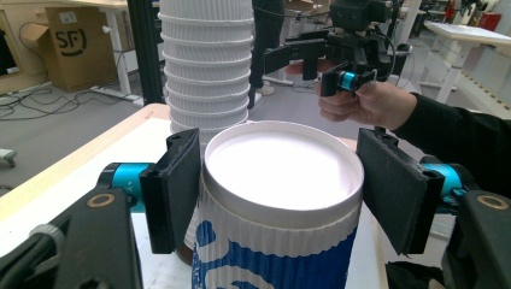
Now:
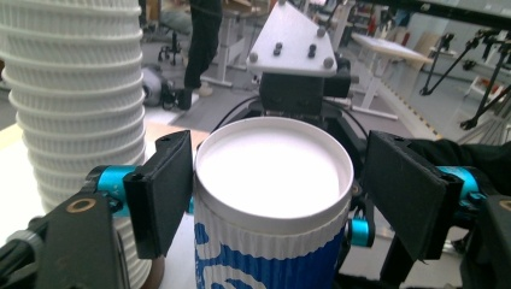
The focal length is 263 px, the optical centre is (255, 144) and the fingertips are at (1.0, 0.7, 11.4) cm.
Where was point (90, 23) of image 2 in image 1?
[227, 32]
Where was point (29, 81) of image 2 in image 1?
[181, 73]
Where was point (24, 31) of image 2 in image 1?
[184, 40]
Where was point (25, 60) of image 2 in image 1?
[180, 59]
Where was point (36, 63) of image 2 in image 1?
[187, 61]
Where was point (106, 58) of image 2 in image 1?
[233, 56]
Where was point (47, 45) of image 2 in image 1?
[195, 48]
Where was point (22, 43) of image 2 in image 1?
[180, 48]
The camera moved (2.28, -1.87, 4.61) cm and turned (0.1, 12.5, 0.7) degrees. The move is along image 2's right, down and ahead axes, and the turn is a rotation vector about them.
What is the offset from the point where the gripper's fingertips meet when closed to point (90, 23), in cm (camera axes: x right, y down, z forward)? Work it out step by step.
Same point in image 1: (227, 32)
Lens distortion: small
Corrected for the turn = (227, 32) rotated by (-0.1, -12.5, -0.7) degrees = (165, 28)
Shift in x = 165 - 90 = 75 px
Pixels from centre = 165 - 255 = -90 px
Depth = (focal length * move right - pixels from centre * move ahead) / shift = (263 * 2.28 - (-90) * 4.61) / 75 = (599.64 - (-414.9)) / 75 = 1014.54 / 75 = 13.5 cm
Right of the camera = (x - centre x) * depth / focal length = (90 - 255) * 13.5 / 263 = -8.5 cm
Down from the camera = (y - centre y) * depth / focal length = (23 - 144) * 13.5 / 263 = -6.2 cm
From the fingertips = (right, down, depth) - fingertips = (-8.5, -6.2, 13.5) - (1.0, 0.7, 11.4) = (-9.5, -6.9, 2.1) cm
If I closed now, would that point be between the fingertips? no
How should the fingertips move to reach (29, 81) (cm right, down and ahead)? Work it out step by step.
Same point in image 1: (181, 73)
Lens distortion: small
Corrected for the turn = (181, 73) rotated by (-0.1, -12.5, -0.7) degrees = (113, 68)
Shift in x = 113 - 29 = 84 px
Pixels from centre = 113 - 255 = -142 px
Depth = (focal length * move right - pixels from centre * move ahead) / shift = (263 * 2.28 - (-142) * 4.61) / 84 = (599.64 - (-654.62)) / 84 = 1254.26 / 84 = 14.9 cm
Right of the camera ≈ -13.0 cm
Down from the camera ≈ -3.7 cm
From the fingertips = (right, down, depth) - fingertips = (-13.0, -3.7, 14.9) - (1.0, 0.7, 11.4) = (-14.0, -4.4, 3.5) cm
If I closed now, would that point be between the fingertips? no
